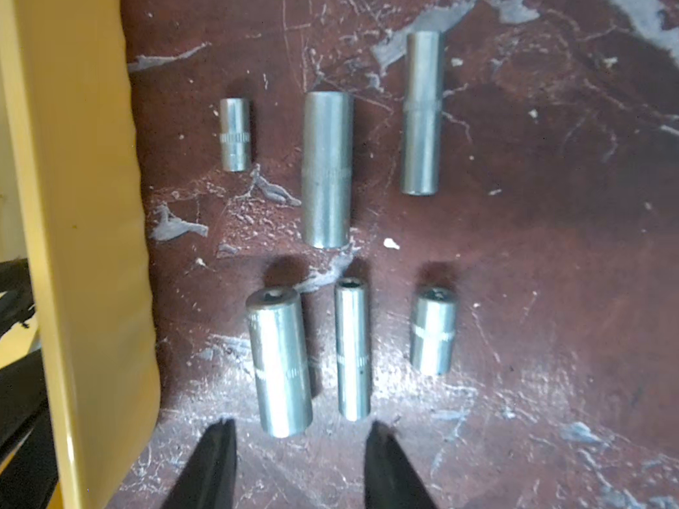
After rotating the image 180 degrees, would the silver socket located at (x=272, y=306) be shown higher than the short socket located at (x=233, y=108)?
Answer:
yes
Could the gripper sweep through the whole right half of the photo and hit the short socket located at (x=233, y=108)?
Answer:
no
